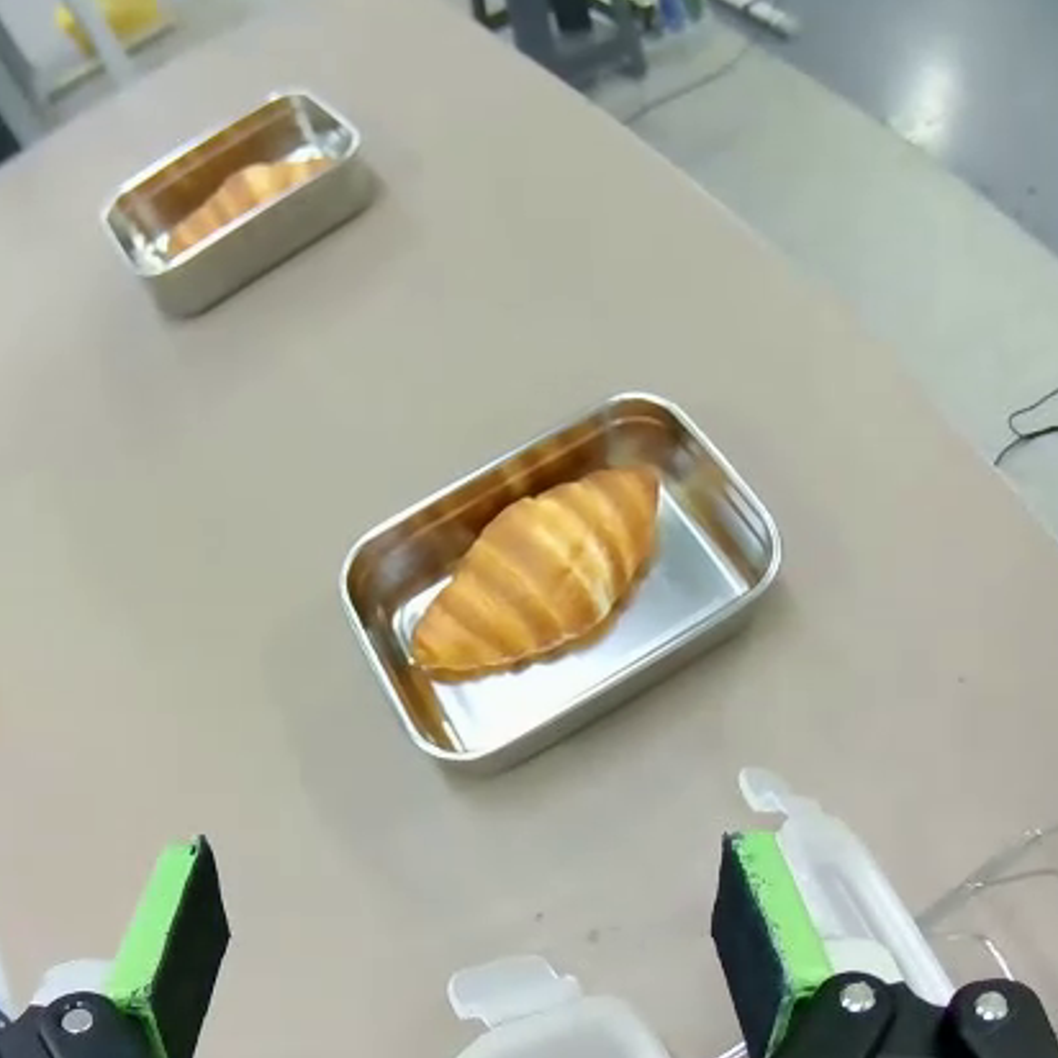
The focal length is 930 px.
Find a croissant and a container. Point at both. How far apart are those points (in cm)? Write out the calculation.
Croissant: pixel (548, 571), depth ~ 42.0 cm
Container: pixel (715, 566), depth ~ 44.3 cm
Difference in the image plane ~ 8.8 cm
Depth difference = 44.3 - 42.0 = 2.3 cm
Total distance = sqrt(difference in the image plane**2 + depth difference**2) = sqrt(8.8**2 + 2.3**2) = 9.1 cm
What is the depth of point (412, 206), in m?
0.625
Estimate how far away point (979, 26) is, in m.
1.764
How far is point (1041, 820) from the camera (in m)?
0.337
